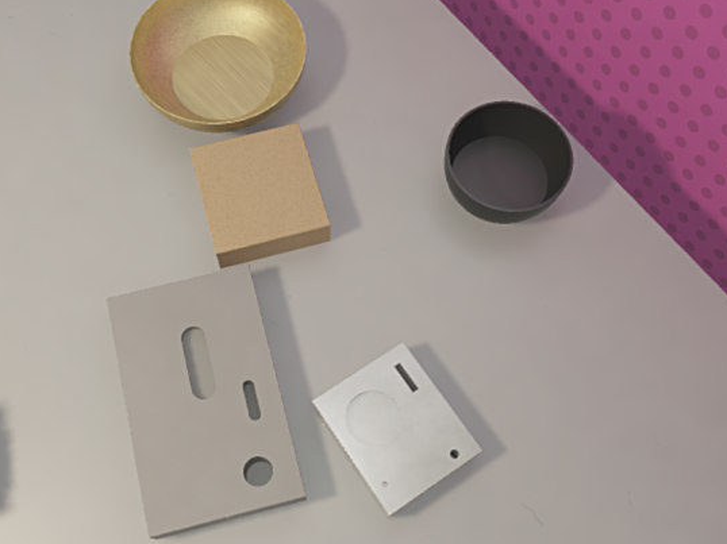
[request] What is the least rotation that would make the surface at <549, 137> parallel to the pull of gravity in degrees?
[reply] Roughly 8°.
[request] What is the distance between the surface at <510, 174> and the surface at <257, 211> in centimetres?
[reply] Roughly 22.7cm.
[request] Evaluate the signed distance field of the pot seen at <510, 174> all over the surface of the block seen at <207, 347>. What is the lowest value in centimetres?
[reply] Roughly 18.3cm.
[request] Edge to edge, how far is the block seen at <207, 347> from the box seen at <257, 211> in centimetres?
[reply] Roughly 1.4cm.
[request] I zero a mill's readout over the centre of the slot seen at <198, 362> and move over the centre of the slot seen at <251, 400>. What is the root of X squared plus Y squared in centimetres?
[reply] Roughly 5.2cm.
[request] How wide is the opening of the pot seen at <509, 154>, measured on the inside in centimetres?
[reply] Roughly 10.2cm.
